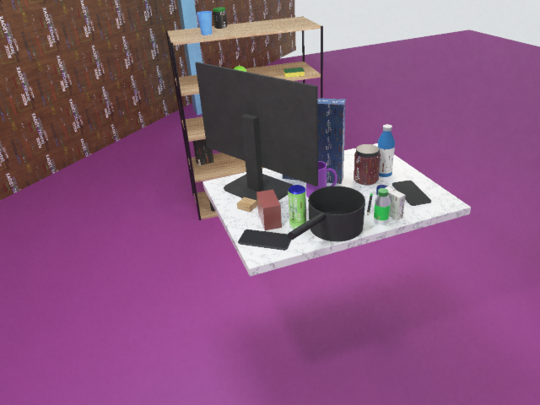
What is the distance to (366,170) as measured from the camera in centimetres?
161.8

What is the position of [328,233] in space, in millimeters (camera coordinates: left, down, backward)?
(-172, 90, -1369)

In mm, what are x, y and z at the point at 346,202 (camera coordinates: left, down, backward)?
(-242, -1, -1484)

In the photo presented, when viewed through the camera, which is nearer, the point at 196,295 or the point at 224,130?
the point at 224,130

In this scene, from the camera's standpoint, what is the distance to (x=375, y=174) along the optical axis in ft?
5.357

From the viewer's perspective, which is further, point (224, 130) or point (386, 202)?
point (224, 130)

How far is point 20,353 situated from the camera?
2009 mm

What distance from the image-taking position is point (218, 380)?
1.829 m

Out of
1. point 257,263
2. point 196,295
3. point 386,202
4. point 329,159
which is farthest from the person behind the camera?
point 196,295

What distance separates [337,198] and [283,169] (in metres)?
0.205

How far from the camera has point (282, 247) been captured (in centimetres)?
135.5

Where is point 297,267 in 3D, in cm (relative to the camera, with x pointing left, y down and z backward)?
(-14.0, 33.4, -239.2)

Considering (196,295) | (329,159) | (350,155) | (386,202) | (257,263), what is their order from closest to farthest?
(257,263) < (386,202) < (329,159) < (350,155) < (196,295)

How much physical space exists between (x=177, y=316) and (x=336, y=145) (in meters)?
1.109

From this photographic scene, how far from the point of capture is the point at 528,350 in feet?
6.131

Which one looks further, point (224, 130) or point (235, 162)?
point (235, 162)

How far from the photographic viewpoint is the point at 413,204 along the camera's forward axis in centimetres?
151.7

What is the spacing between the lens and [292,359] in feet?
6.220

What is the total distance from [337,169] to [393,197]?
27.6 centimetres

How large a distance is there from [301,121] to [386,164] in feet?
1.440

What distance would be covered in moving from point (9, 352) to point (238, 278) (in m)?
1.051

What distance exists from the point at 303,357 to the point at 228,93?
1.087 m

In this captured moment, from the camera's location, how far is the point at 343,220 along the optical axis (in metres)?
1.338
